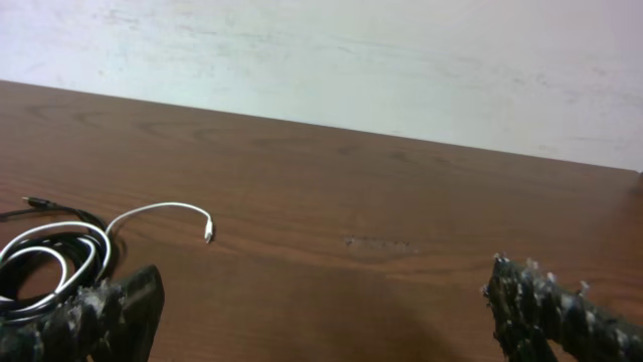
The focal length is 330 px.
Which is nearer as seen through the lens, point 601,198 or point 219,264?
point 219,264

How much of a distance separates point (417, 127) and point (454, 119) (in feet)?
0.219

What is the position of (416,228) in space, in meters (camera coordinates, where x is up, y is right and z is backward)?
(-0.059, 0.117, -0.389)

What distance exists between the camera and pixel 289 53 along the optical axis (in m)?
0.553

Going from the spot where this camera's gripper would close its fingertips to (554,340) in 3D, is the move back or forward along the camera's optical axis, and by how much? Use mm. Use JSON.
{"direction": "back", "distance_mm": 26}

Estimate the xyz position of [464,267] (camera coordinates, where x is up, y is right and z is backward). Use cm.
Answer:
(-9.3, 15.4, -34.2)

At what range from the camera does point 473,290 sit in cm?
31.8

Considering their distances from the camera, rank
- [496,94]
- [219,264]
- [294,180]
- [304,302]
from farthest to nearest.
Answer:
[496,94]
[294,180]
[219,264]
[304,302]

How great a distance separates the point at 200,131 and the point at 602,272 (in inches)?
22.56

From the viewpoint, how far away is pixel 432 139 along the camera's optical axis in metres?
0.617

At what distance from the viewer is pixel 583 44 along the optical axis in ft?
1.680

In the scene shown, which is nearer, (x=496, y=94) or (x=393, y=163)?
(x=393, y=163)

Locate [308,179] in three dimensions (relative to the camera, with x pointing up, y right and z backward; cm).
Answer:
(0.0, -1.3, -45.6)

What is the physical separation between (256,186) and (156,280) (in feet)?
1.108

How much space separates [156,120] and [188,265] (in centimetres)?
34.8

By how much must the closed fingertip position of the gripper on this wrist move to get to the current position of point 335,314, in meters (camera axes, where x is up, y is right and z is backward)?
(-0.080, 0.014, -0.183)

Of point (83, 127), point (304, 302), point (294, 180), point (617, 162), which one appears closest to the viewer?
point (304, 302)

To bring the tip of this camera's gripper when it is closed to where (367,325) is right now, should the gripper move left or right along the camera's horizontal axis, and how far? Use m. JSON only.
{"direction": "right", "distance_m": 0.041}

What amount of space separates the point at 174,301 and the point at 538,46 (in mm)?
621

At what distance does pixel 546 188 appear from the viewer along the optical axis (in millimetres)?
513

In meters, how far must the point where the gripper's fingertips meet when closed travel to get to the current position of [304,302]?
0.204

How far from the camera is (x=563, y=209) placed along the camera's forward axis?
46.6 cm

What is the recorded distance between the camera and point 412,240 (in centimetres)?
37.0

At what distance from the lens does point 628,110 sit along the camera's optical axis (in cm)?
55.5

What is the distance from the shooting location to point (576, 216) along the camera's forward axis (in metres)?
0.452

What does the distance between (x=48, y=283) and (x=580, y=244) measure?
56.4 centimetres
